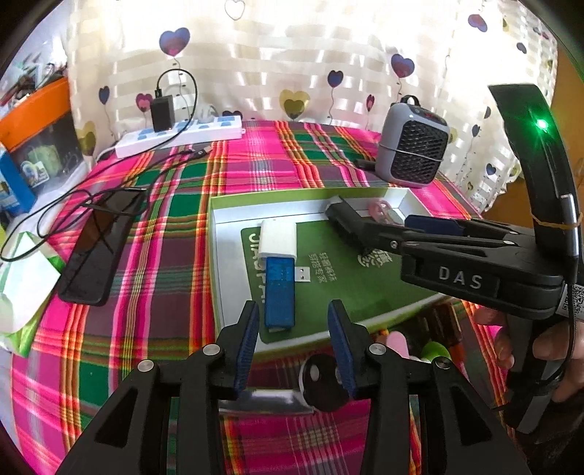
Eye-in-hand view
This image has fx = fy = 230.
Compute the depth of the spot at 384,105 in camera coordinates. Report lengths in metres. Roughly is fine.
0.45 m

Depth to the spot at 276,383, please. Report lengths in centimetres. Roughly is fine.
14 cm

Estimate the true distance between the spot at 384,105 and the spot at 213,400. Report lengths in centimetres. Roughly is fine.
63 cm

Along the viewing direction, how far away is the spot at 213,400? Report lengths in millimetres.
55 mm

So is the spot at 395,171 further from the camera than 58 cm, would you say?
No

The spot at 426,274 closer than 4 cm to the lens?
No

